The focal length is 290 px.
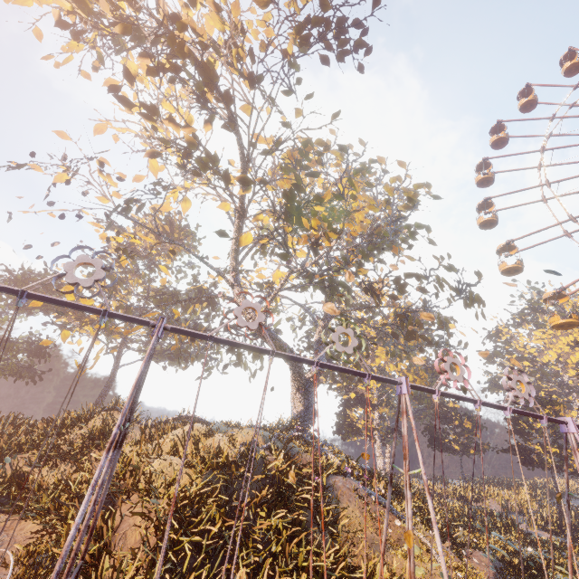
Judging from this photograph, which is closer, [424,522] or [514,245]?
[424,522]

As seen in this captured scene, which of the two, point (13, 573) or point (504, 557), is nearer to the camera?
point (13, 573)

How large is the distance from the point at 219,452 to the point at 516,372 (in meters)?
11.5

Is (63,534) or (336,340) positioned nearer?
(336,340)

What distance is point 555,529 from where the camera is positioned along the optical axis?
2522 cm

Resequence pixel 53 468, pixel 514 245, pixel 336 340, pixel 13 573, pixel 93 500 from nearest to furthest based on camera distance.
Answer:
pixel 93 500
pixel 336 340
pixel 13 573
pixel 53 468
pixel 514 245

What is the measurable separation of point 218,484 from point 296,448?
6.90 metres

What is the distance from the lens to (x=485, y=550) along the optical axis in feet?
51.2

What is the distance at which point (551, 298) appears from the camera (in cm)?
2241

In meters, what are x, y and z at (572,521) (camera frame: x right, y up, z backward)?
(27.60, -22.66, -28.27)

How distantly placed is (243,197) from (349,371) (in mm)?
16357

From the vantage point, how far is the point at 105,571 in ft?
25.0

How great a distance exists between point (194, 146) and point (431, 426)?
4803 cm

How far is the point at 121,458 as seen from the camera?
12.1 meters

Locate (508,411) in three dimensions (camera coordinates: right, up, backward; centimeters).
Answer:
(619, -343, -817)

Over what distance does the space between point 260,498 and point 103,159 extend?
15.1 metres

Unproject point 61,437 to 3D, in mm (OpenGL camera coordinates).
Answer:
(-12995, -8415, -16469)

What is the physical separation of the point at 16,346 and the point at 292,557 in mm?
37022

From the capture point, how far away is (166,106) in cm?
2066

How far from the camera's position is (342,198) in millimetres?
15219

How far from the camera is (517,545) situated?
2023 cm

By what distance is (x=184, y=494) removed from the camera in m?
9.66

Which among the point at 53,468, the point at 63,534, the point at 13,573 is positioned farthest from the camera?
the point at 53,468
